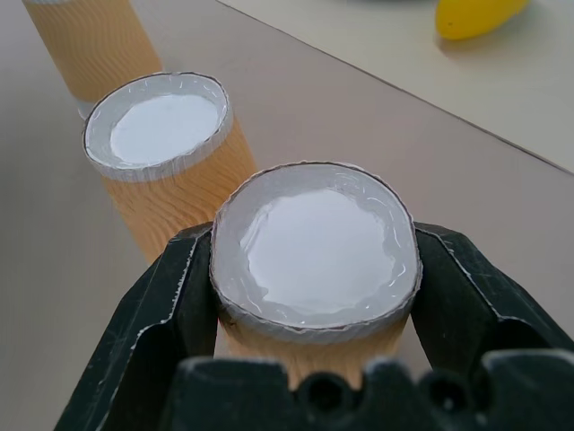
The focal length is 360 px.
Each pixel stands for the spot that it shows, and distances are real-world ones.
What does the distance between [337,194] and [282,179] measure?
16 millimetres

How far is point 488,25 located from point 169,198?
27.9 cm

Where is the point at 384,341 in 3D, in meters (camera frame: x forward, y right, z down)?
(0.077, 0.022, 0.028)

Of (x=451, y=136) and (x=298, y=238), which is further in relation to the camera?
(x=451, y=136)

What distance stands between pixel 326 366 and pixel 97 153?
100mm

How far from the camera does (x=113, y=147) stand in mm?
122

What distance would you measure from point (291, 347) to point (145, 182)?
0.07m

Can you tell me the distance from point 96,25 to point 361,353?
235mm

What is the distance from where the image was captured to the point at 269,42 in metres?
0.34

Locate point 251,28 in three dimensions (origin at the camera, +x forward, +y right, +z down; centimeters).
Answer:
(35.8, -3.2, -19.0)

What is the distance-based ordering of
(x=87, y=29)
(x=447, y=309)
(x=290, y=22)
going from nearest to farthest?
(x=447, y=309) → (x=87, y=29) → (x=290, y=22)

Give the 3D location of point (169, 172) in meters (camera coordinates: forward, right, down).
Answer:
(0.114, -0.036, -0.014)

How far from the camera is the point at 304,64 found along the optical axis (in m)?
0.32

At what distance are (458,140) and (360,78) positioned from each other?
0.10 meters

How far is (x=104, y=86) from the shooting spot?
231mm

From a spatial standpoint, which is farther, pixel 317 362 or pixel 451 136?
pixel 451 136

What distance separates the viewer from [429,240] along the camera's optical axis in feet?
0.27

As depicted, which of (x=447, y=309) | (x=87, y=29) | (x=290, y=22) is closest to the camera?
(x=447, y=309)

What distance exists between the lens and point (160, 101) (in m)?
0.14

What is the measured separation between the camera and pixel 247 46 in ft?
1.11

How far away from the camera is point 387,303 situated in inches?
2.90

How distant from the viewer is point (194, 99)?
0.14 metres

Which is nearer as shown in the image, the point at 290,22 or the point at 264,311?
the point at 264,311
